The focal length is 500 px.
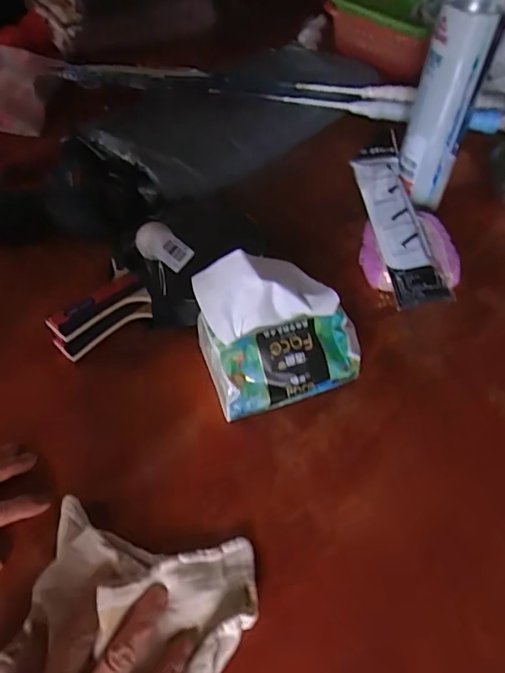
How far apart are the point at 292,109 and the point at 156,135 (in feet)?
0.85

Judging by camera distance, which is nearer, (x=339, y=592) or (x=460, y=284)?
(x=339, y=592)

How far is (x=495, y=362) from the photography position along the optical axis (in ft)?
1.67

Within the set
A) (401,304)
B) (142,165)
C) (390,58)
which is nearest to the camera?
(401,304)

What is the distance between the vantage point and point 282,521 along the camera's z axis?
40.9 cm

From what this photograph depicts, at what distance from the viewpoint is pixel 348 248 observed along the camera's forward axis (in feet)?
2.01

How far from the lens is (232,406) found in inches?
17.48

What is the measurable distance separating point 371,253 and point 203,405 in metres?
0.26

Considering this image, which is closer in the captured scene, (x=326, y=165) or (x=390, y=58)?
(x=326, y=165)

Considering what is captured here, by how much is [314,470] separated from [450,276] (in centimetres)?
26.1

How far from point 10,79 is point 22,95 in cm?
3.1

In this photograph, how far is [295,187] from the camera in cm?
69.7

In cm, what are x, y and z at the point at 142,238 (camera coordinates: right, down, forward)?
(-11.2, -10.0, 50.8)

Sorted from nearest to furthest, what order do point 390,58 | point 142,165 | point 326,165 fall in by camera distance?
point 142,165, point 326,165, point 390,58

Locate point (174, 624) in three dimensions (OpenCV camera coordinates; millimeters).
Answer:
(-56, 207, 359)

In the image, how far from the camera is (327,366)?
1.500 feet

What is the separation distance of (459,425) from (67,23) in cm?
89.4

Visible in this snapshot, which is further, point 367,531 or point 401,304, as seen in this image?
point 401,304

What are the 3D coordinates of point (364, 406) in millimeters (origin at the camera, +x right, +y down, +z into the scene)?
(106, 67, 475)

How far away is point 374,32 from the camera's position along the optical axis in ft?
3.01

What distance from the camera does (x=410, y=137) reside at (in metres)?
0.58

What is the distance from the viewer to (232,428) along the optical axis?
0.46 m

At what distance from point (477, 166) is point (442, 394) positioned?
1.350 feet
